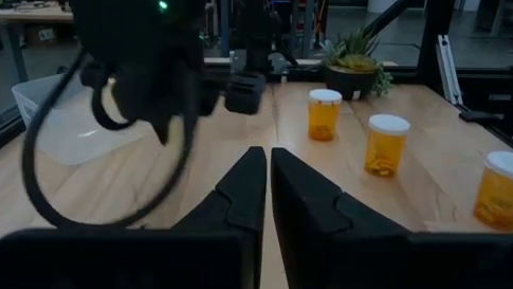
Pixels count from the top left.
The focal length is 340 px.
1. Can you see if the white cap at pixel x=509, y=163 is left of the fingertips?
no
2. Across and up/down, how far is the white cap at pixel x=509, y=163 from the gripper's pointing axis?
0.249 m to the right, 0.108 m down
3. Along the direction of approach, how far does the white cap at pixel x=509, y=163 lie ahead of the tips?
0.193 m
